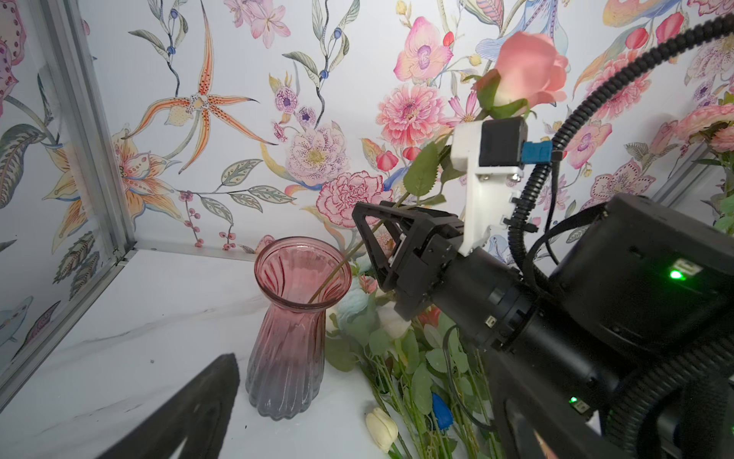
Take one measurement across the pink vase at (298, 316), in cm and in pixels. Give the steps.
Real size ~ 22.2 cm
Opposite edges: (291, 417), (305, 237)
Size in the image = sqrt((305 - 291)**2 + (417 - 237)**2) = 181 px
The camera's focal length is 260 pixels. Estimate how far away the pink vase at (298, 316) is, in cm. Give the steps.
Depth = focal length * real size / size in the image = 260 * 22.2 / 181 = 31.9 cm
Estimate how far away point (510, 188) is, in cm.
18.6
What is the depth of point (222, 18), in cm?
36.8
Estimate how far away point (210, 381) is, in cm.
8.0
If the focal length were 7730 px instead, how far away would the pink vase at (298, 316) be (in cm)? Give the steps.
Depth = focal length * real size / size in the image = 7730 * 22.2 / 181 = 948.1 cm
